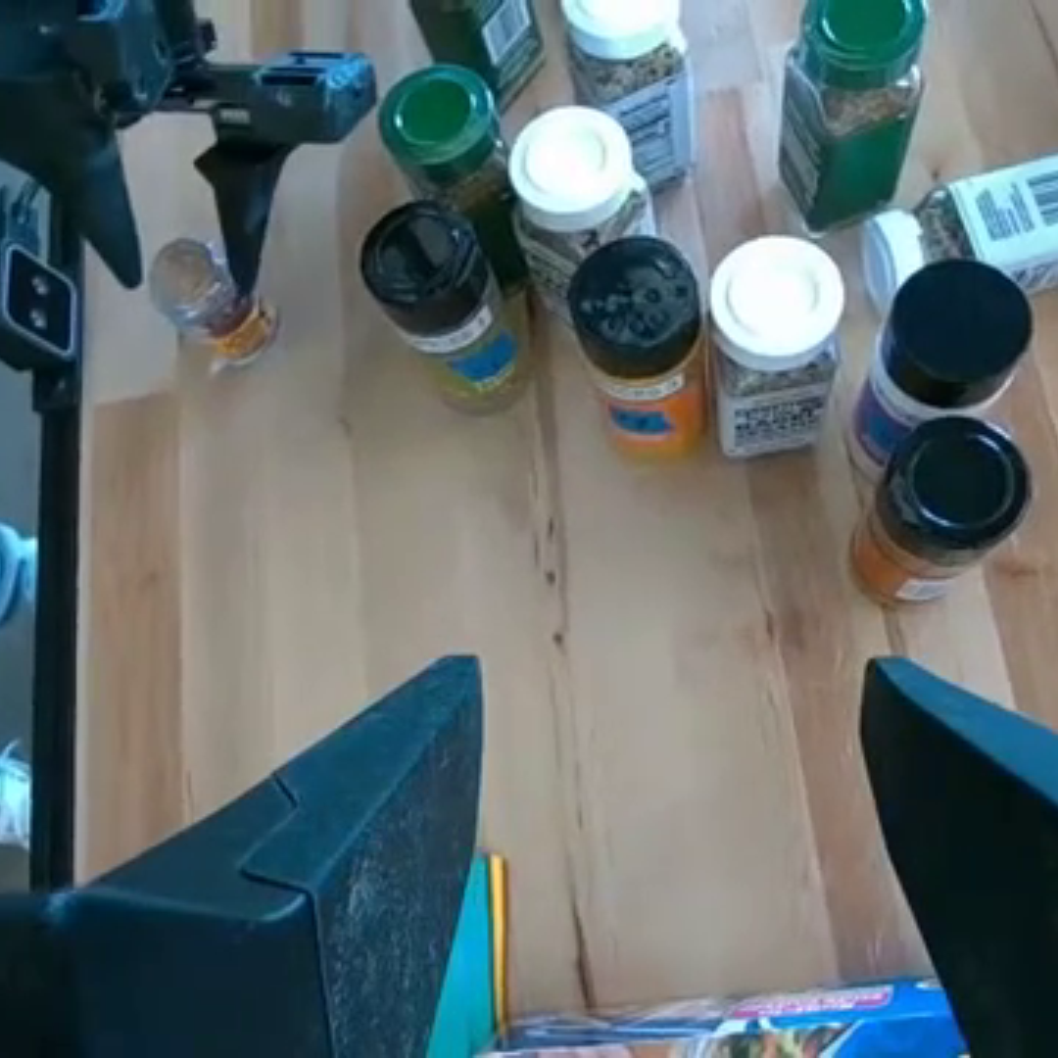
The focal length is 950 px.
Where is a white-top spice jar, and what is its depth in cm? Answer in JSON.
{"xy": [777, 298], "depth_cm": 31.9}
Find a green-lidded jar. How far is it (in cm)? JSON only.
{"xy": [853, 74], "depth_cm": 34.2}
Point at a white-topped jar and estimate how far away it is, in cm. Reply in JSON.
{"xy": [633, 74], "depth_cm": 37.9}
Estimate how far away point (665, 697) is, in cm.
40.0
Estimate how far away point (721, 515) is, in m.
0.416
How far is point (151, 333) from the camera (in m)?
0.482
